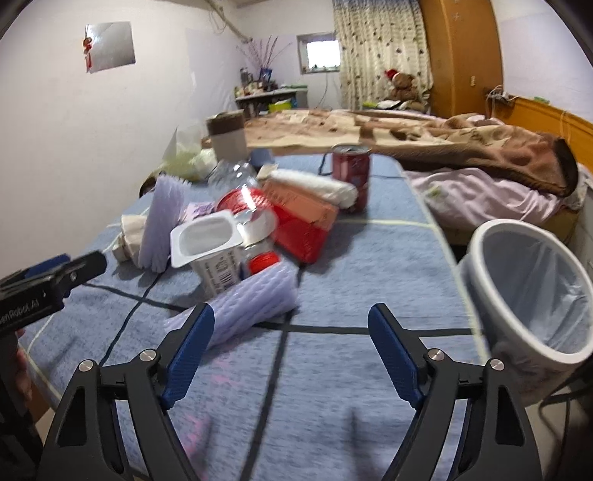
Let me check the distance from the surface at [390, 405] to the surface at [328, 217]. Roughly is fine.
about 167 millimetres
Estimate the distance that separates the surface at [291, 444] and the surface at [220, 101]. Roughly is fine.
about 2528 millimetres
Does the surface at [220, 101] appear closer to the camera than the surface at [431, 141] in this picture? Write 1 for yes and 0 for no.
0
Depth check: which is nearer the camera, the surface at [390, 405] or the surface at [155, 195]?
the surface at [390, 405]
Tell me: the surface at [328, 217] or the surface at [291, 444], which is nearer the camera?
the surface at [291, 444]
